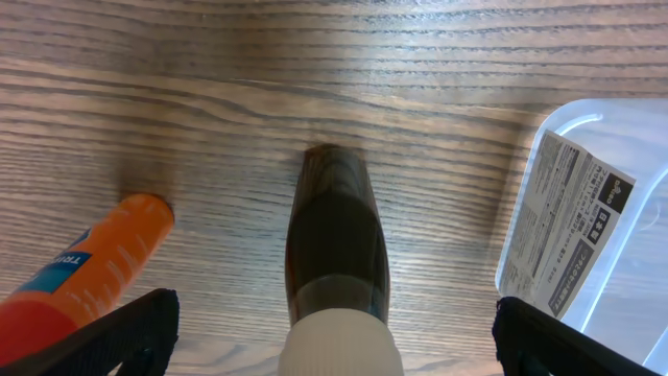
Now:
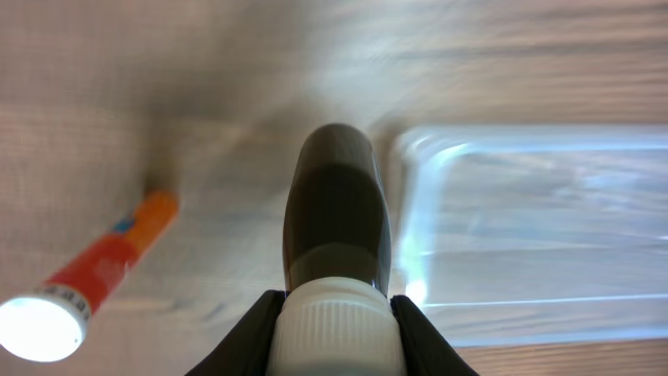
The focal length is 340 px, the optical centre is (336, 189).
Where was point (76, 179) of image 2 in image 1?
[14, 171]
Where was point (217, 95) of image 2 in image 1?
[229, 35]
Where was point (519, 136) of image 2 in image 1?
out of view
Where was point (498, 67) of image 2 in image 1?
out of view
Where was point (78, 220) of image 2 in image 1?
[27, 232]
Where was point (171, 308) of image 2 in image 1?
hidden
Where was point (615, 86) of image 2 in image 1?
out of view
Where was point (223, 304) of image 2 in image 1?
[242, 345]
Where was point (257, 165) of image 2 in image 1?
[295, 156]
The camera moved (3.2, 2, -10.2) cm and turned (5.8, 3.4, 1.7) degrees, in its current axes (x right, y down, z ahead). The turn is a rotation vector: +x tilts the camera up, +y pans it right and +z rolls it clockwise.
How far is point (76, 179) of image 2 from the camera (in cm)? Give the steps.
In image 1: (14, 171)
Lens distortion: small
Corrected for the turn = (14, 171) rotated by (-5.8, -3.4, -1.7) degrees = (-27, 216)
Shift in x = -27 − 76 = -103 px
Pixels from centre = -27 − 336 = -363 px
Depth = (focal length × move right − pixels from centre × move ahead) / shift = (340 × 3.2 − (-363) × (-10.2)) / (-103) = (1088 − 3702.6) / (-103) = -2614.6 / (-103) = 25.4 cm
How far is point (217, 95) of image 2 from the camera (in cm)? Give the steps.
In image 1: (229, 35)
Lens distortion: small
Corrected for the turn = (229, 35) rotated by (-5.8, -3.4, -1.7) degrees = (207, 76)
Shift in y = 76 − 95 = -19 px
Pixels from centre = 76 − 189 = -113 px
Depth = (focal length × move down − pixels from centre × move ahead) / shift = (340 × 2 − (-113) × (-10.2)) / (-19) = (680 − 1152.6) / (-19) = -472.6 / (-19) = 24.9 cm
